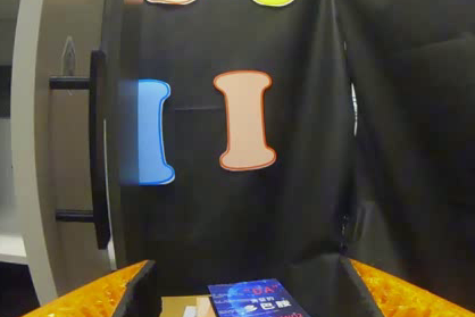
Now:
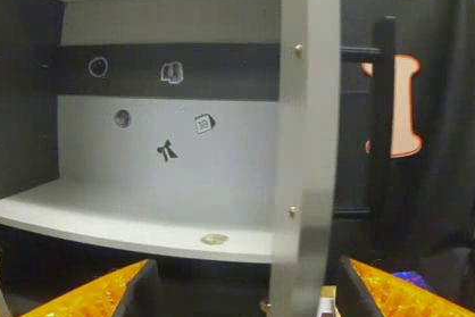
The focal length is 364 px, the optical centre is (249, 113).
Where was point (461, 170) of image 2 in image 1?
[319, 180]
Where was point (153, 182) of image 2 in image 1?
[11, 200]
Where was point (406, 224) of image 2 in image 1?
[268, 234]
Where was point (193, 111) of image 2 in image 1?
hidden
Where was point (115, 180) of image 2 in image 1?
out of view
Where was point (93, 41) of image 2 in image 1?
out of view
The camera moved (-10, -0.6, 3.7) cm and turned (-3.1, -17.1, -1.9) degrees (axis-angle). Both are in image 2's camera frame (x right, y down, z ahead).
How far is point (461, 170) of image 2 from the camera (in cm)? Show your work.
Match in image 1: (319, 180)
Lens distortion: too large to triangulate
Depth by eye ≈ 82.8 cm
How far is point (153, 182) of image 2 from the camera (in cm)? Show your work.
Match in image 1: (11, 200)
Lens distortion: too large to triangulate
Depth by eye ≈ 70.2 cm
